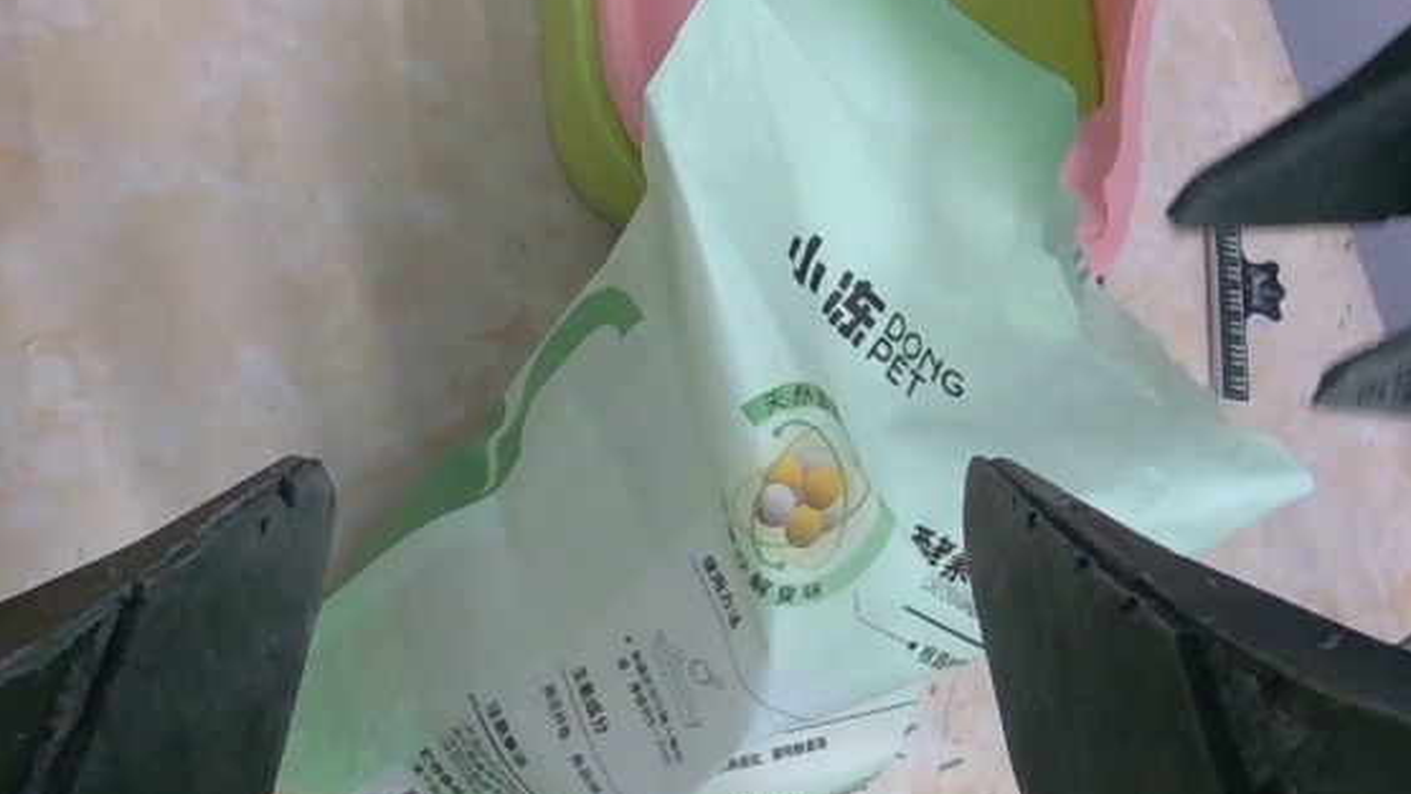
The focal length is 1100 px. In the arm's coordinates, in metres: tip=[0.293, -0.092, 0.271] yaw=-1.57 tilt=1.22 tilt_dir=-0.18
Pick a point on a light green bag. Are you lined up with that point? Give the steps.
Light green bag: pixel (653, 617)
Spot straight below the gripper: (360, 590)
Error right in the image ~ 0.048 m
Error up in the image ~ -0.010 m
Image right, in the arm's axes = (cos(yaw), sin(yaw)) = (cos(-1.57), sin(-1.57)) = (0.001, -1.000)
Image up, in the arm's axes = (-sin(yaw), cos(yaw)) = (1.000, 0.001)
Move = error right * image right + error up * image up = 0.048 * (0.001, -1.000) + (-0.010) * (1.000, 0.001) = (-0.010, -0.048) m
Target = tip + move = (0.293, -0.092) + (-0.010, -0.048) = (0.283, -0.140) m
Length of the move = sqrt((-0.010)**2 + (-0.048)**2) = 0.049 m
Lined up (within 0.02 m)? 0.049 >= 0.02, so no
